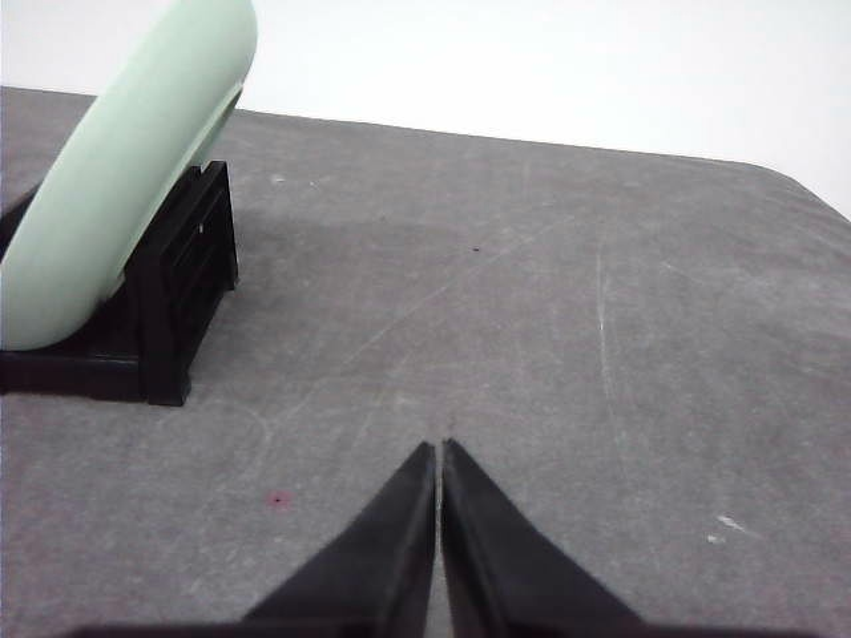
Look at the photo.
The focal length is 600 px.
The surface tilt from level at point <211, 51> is 90 deg.
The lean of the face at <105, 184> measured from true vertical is 4 deg.
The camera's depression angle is 34 deg.
